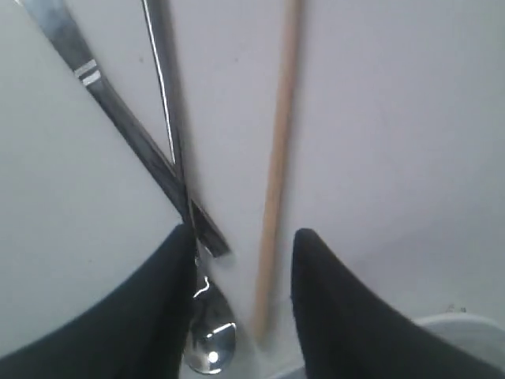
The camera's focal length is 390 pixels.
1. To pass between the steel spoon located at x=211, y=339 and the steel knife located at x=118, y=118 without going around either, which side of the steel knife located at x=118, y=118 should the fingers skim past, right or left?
right
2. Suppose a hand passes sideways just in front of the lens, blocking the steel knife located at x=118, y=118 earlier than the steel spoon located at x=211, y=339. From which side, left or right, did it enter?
left
